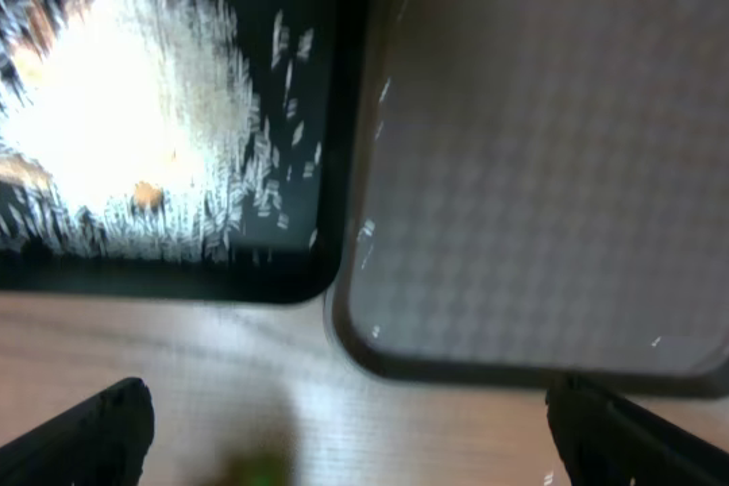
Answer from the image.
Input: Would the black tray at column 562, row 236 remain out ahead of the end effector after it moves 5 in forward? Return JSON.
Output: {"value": true}
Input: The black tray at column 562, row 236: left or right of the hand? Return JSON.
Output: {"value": "right"}
